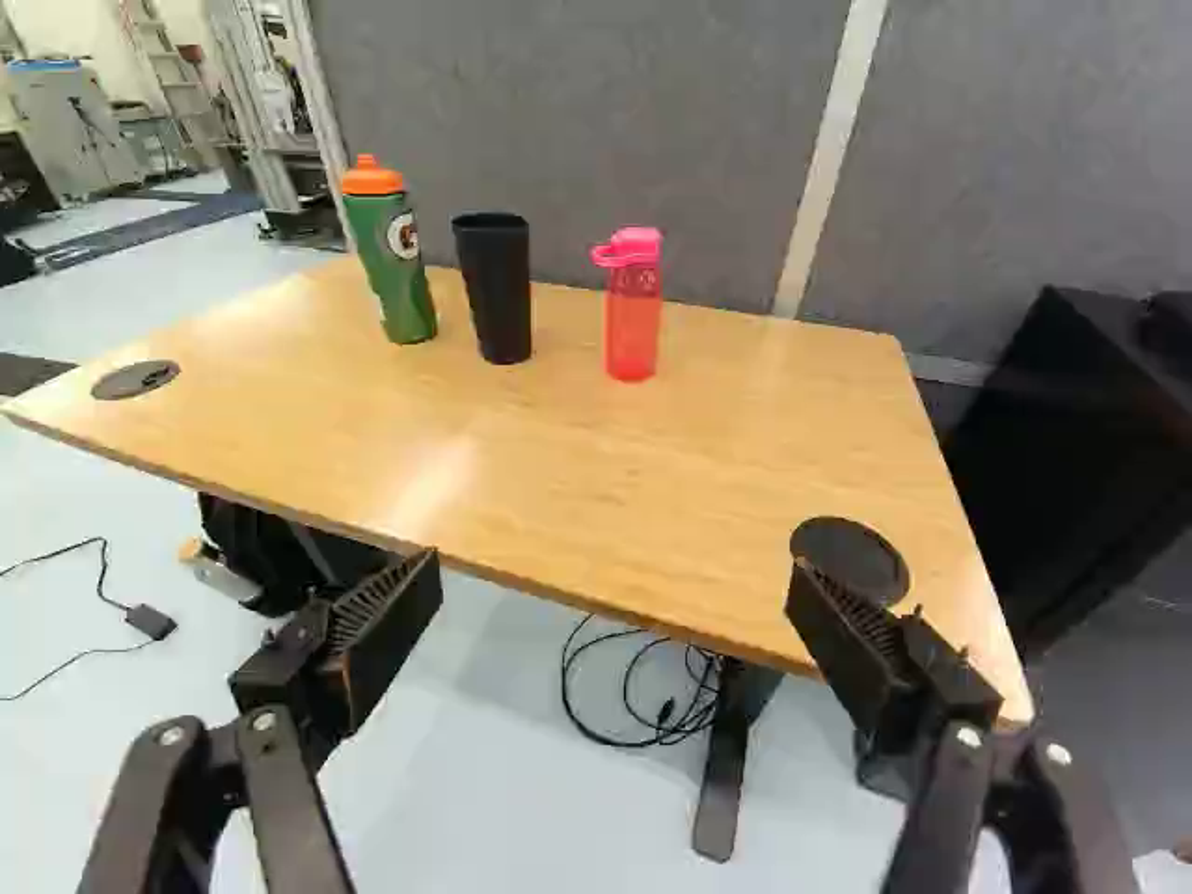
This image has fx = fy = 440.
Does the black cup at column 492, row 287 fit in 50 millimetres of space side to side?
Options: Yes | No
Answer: No
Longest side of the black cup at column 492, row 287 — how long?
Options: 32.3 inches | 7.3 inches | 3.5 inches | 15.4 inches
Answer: 7.3 inches
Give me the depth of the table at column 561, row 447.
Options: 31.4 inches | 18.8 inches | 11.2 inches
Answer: 18.8 inches
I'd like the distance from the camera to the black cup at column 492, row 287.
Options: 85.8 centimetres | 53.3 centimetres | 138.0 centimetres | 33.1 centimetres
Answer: 53.3 centimetres
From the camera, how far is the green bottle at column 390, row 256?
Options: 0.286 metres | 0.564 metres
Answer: 0.564 metres
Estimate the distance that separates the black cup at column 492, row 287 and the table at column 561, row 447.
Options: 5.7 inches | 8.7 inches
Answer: 8.7 inches
